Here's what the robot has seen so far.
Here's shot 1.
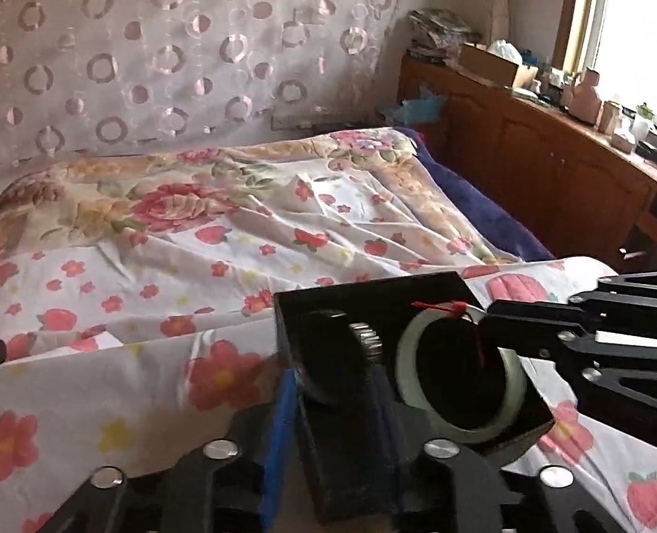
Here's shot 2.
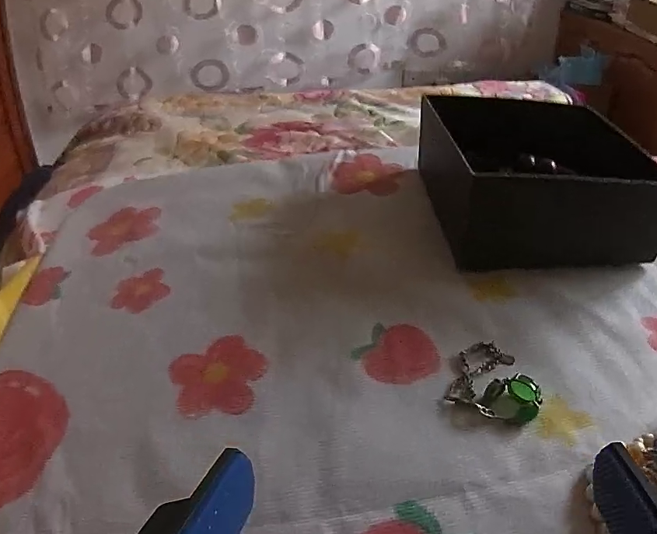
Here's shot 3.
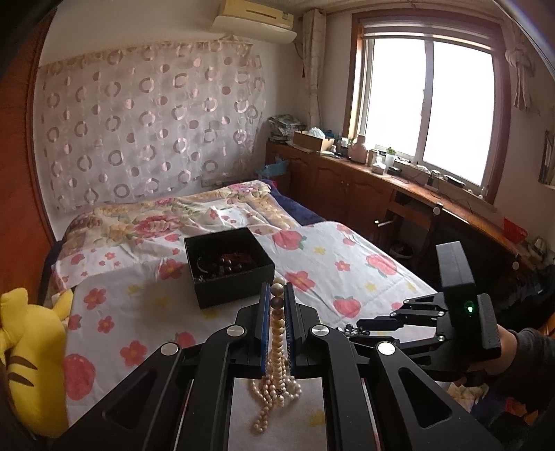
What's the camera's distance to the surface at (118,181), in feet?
approx. 5 ft
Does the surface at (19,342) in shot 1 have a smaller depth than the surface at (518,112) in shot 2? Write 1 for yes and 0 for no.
0
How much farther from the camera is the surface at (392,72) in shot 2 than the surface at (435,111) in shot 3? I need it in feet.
3 ft
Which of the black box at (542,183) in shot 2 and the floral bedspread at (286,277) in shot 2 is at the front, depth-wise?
the black box
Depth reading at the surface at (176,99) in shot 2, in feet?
approx. 4 ft
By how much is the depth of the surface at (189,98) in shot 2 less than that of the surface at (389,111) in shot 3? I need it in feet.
1 ft
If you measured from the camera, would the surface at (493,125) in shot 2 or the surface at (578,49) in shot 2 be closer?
the surface at (493,125) in shot 2
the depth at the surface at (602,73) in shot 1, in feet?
approx. 4 ft
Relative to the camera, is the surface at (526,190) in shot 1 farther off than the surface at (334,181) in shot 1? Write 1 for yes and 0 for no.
1
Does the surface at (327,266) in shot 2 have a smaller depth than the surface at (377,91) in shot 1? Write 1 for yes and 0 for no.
1
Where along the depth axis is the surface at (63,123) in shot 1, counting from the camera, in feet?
approx. 5 ft
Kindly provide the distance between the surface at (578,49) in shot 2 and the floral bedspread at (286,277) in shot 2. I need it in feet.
approx. 7 ft
